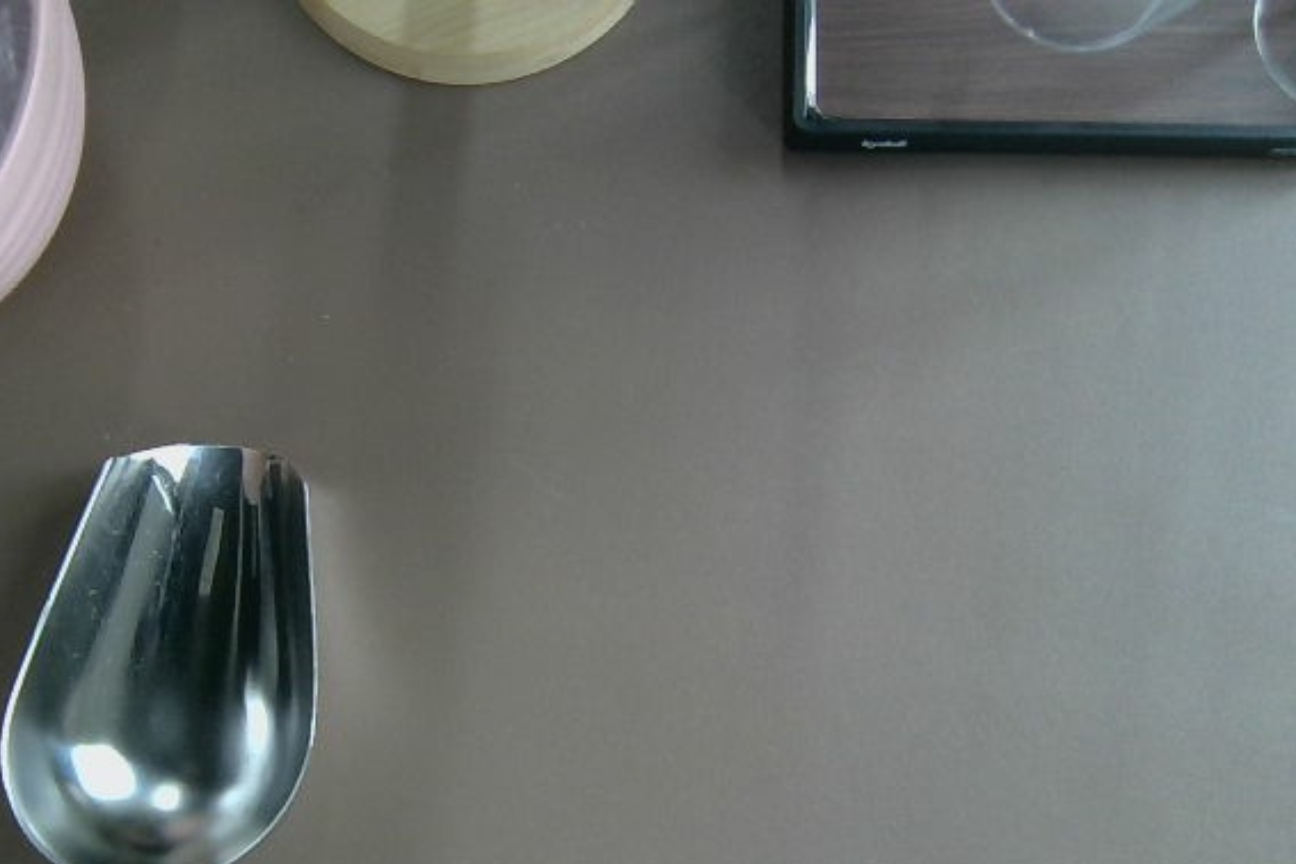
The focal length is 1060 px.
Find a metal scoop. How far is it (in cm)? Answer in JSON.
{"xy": [158, 725], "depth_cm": 35.3}
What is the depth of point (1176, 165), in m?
0.390
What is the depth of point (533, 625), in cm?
37.9
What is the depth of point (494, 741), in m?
0.376
